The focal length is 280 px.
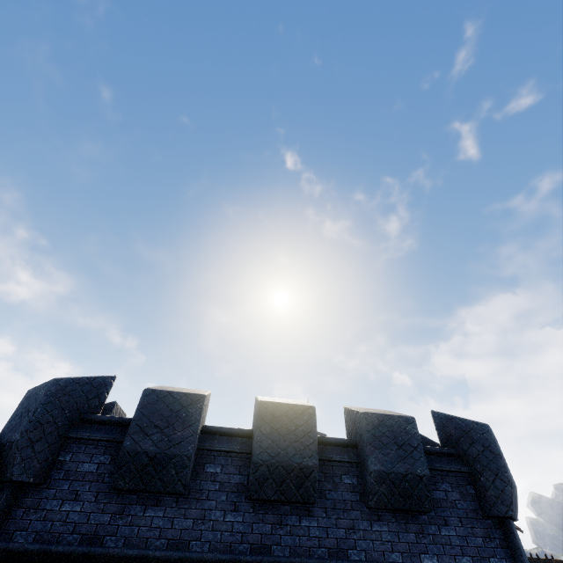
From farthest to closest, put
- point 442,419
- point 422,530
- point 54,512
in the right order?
point 442,419
point 422,530
point 54,512

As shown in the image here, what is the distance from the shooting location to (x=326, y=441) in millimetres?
6652

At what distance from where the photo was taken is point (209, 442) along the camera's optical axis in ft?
20.3

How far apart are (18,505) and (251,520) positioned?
4220mm

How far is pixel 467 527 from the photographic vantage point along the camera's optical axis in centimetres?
599

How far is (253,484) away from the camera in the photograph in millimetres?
5562

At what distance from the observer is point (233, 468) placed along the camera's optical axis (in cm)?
598

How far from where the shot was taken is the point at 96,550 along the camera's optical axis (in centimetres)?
483

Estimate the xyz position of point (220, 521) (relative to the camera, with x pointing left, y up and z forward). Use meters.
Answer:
(1.17, -4.59, 5.39)

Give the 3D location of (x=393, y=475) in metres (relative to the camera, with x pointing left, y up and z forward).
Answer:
(-2.38, -4.12, 5.98)

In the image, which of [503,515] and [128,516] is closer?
[128,516]

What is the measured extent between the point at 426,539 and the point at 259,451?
151 inches

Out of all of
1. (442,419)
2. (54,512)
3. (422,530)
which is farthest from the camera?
(442,419)

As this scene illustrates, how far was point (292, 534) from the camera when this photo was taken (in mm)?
5445

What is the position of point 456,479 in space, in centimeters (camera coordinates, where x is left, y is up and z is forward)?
(-407, -462, 656)

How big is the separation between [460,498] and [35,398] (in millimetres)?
9514

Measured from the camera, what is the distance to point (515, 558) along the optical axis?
226 inches

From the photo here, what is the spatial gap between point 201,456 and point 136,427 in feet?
4.90

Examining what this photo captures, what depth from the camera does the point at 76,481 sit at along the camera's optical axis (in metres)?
5.41

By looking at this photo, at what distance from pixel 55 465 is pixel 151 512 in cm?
212

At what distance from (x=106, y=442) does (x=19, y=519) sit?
155 centimetres

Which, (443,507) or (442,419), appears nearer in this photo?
(443,507)
